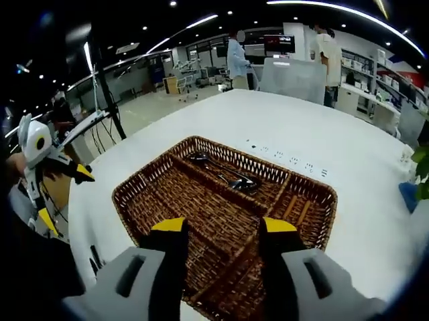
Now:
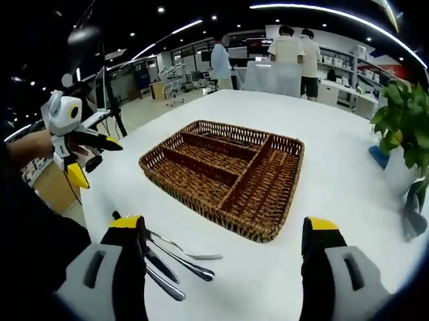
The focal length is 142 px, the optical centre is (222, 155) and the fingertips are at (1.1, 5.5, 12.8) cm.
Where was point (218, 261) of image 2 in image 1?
out of view
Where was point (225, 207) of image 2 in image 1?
[210, 290]
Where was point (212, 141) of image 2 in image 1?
[206, 178]
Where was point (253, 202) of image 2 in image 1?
[248, 282]
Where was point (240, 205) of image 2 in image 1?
[229, 284]
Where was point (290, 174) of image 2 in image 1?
[310, 240]
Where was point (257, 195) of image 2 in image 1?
[255, 272]
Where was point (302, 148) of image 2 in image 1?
[333, 197]
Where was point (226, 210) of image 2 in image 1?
[211, 292]
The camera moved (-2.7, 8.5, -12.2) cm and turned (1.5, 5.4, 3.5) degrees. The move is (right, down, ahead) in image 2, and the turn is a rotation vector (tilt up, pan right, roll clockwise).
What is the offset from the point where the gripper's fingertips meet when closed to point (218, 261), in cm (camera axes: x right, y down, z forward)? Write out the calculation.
In image 1: out of view, so can't triangulate
Estimated depth ≈ 17.4 cm
Right of the camera ≈ -0.6 cm
Down from the camera ≈ 16.3 cm
Offset = (right, down, depth) − fingertips = (-0.6, 16.3, 17.4) − (1.1, 5.5, 12.8) = (-1.7, 10.8, 4.6) cm
Would the fingertips close on that exact spot? no
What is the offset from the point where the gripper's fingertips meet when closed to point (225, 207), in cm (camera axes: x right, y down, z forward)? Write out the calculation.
In image 1: (210, 290)
Lens distortion: too large to triangulate
Estimated depth ≈ 22.1 cm
Right of the camera ≈ 0.5 cm
Down from the camera ≈ 8.5 cm
Offset = (right, down, depth) − fingertips = (0.5, 8.5, 22.1) − (1.1, 5.5, 12.8) = (-0.6, 3.0, 9.3) cm
Would the fingertips close on that exact spot? no
